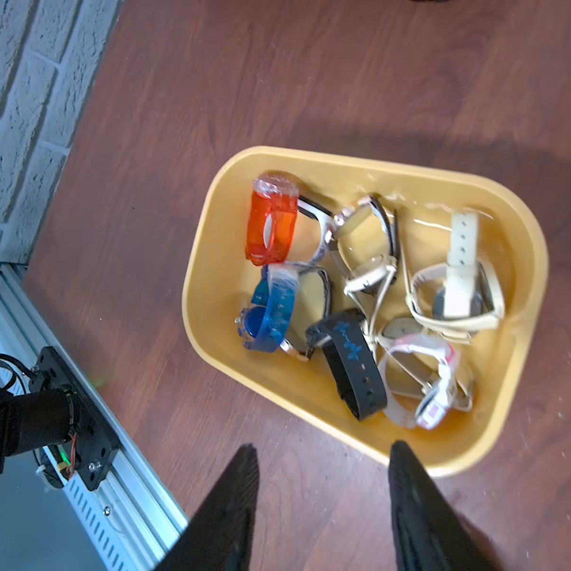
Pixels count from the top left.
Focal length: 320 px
camera depth of the storage box at <422, 193>: 8.4 in
